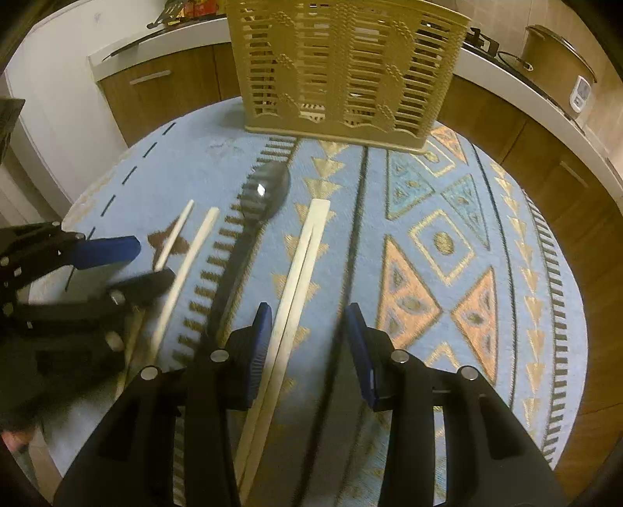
Q1. Estimate the distance between the camera and the spot at pixel (291, 82).
[A] 9 cm [B] 16 cm [C] 28 cm
A1. B

Q2. Identify the one closer to the camera: the spot at pixel (133, 373) or the spot at pixel (187, 215).
[A] the spot at pixel (187, 215) [B] the spot at pixel (133, 373)
A2. B

Q3. Of the spot at pixel (175, 307) and the spot at pixel (413, 186), which one is farther from the camera?
[A] the spot at pixel (413, 186) [B] the spot at pixel (175, 307)
A3. A

Q4. How far is the spot at pixel (175, 307) to the spot at pixel (413, 186)?
[A] 33 cm [B] 19 cm [C] 55 cm
A4. B

Q5. Measure how far the spot at pixel (133, 373) and the spot at pixel (144, 348) are from each other. (Unit: cm) Round it.
A5. 2 cm

Q6. What depth would a depth sensor at the camera report for the spot at pixel (345, 325)?
[A] 9 cm [B] 13 cm [C] 27 cm [D] 18 cm
A6. B

Q7. What distance separates the spot at pixel (144, 348) from the camera?
[A] 17 cm [B] 8 cm [C] 11 cm [D] 24 cm
A7. C

Q8. What's the straight distance from the spot at pixel (345, 325) over to the spot at pixel (187, 215)?
[A] 29 cm [B] 14 cm
A8. B

